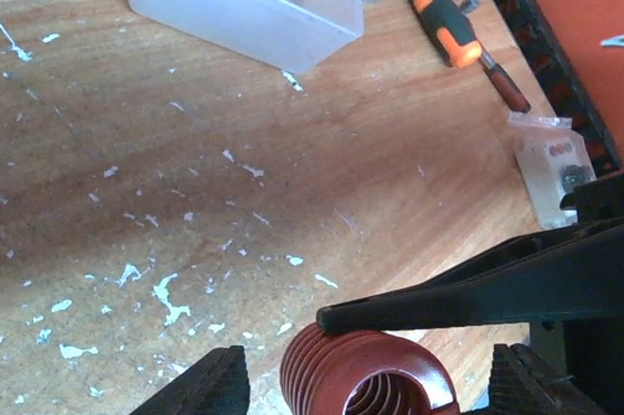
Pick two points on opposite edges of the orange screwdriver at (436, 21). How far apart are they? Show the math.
True size ≈ 4.0 cm
Opposite edges: (425, 30), (457, 6)
Apparent size = √((457 - 425)² + (30 - 6)²) = 40 px
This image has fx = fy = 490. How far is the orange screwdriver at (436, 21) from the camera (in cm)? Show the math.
Distance = focal length × true size / apparent size = 490 × 4.0 / 40 = 49.0 cm
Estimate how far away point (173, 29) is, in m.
0.32
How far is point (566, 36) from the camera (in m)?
0.67
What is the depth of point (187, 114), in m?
0.31
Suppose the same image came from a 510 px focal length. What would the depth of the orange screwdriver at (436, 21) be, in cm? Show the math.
Distance = focal length × true size / apparent size = 510 × 4.0 / 40 = 51.0 cm
